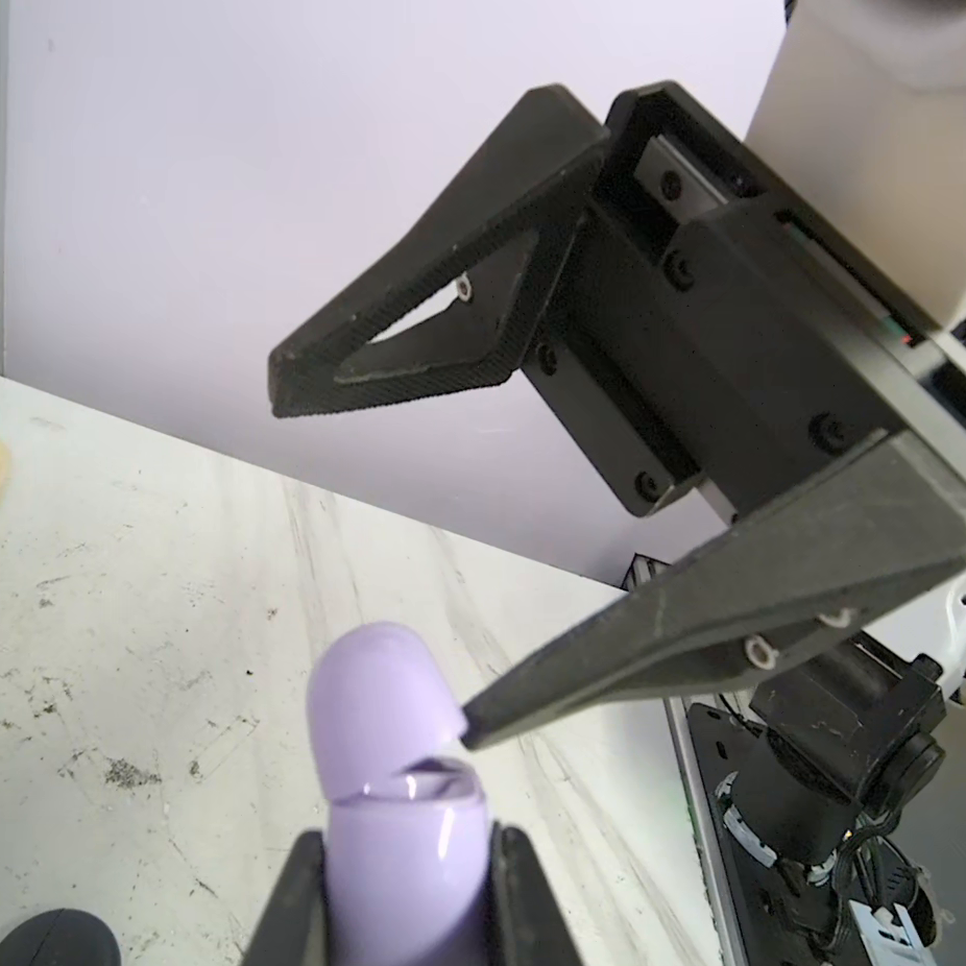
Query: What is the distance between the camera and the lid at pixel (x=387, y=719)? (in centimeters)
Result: Approx. 9.2cm.
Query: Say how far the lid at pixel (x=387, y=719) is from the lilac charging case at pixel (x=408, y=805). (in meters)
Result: Approx. 0.012m.
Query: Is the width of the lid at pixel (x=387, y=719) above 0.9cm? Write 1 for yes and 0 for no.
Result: 1
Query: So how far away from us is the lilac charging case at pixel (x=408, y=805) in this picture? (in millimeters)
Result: Approx. 83mm.
